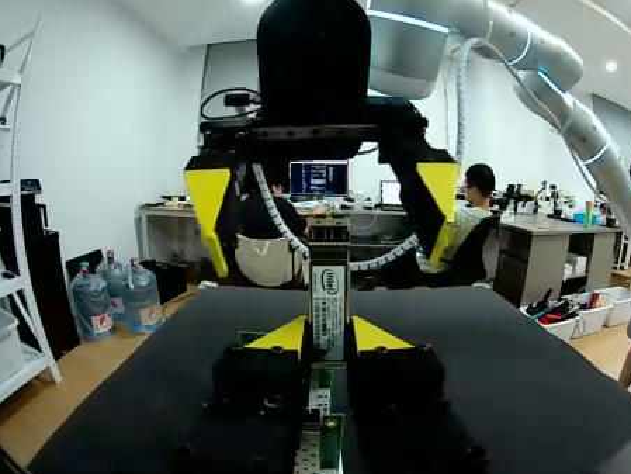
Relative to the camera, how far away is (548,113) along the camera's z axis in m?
0.43

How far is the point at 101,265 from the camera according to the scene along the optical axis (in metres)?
1.73

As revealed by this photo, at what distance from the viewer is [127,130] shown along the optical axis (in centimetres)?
214.3

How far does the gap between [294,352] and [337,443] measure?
3.04 inches

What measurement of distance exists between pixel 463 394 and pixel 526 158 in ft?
11.16

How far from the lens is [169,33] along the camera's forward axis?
90.49 inches

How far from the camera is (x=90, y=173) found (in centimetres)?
179.4

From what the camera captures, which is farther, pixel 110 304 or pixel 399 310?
pixel 110 304

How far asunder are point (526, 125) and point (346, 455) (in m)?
3.65

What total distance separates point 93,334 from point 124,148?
1609mm

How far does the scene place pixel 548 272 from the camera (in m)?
1.53

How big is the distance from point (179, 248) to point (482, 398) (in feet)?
11.43

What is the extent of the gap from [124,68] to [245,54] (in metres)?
1.50

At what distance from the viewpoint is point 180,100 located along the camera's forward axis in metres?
2.88

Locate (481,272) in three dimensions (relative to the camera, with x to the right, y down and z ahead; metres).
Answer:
(1.100, 0.258, 1.750)

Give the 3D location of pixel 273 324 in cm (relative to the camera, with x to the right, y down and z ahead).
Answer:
(-7.4, 15.4, 50.1)

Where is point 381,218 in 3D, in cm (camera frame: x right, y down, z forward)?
(60.9, -16.4, 268.3)

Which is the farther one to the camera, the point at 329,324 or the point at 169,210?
the point at 169,210

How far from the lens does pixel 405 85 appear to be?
0.27 meters

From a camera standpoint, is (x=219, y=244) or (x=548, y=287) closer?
(x=219, y=244)

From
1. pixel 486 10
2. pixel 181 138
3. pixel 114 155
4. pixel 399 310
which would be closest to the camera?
pixel 486 10

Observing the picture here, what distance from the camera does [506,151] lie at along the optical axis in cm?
270.2

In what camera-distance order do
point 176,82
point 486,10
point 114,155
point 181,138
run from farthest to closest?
point 181,138, point 176,82, point 114,155, point 486,10
